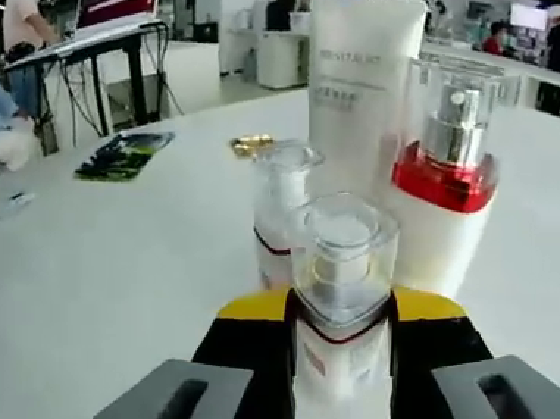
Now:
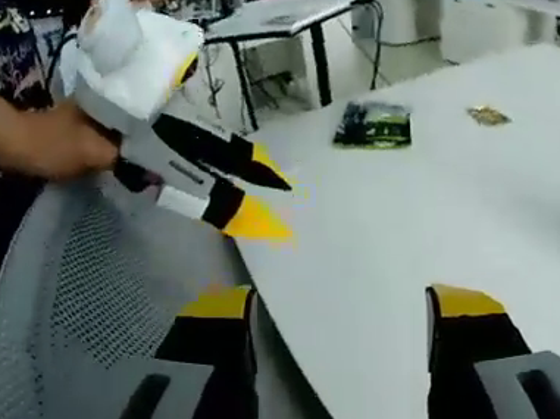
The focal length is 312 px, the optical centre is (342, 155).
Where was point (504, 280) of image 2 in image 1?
[127, 352]
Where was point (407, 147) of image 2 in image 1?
[134, 180]
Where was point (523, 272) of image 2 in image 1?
[157, 350]
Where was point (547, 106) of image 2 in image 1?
hidden
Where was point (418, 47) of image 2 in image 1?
hidden
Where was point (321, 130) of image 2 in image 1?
[78, 160]
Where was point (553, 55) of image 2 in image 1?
hidden
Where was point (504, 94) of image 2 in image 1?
[298, 124]
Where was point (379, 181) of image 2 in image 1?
[81, 214]
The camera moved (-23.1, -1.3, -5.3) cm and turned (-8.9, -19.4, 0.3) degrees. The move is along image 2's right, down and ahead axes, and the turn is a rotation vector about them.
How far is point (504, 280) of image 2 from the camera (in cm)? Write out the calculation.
In image 1: (127, 352)
Lens distortion: too large to triangulate
Depth ≈ 24.1 cm
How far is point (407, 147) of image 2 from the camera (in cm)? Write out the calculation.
In image 1: (134, 180)
Lens distortion: too large to triangulate
Depth ≈ 44.1 cm
